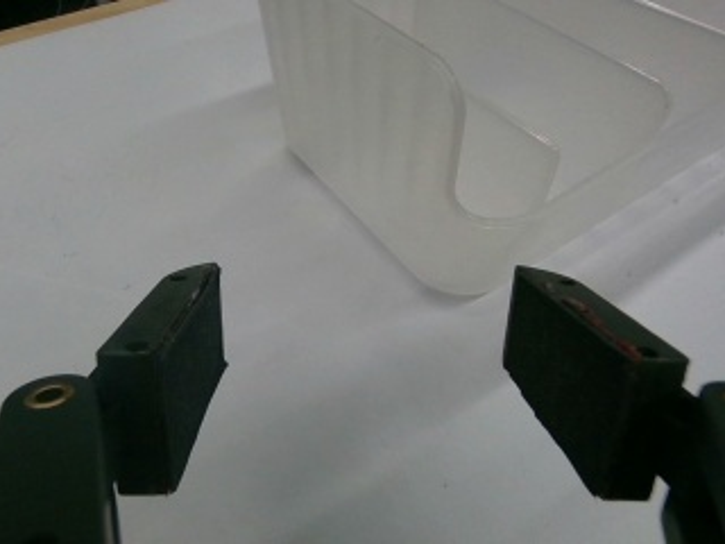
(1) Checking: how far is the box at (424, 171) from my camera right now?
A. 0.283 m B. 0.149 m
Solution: B.
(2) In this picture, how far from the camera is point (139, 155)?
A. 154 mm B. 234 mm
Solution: B.
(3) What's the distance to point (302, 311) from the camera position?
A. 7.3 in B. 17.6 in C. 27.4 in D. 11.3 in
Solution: A.
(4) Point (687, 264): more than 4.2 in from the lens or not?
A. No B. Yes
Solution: B.
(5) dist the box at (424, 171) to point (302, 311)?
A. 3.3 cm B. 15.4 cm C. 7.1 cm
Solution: C.
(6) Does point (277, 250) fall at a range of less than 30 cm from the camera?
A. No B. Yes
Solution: B.
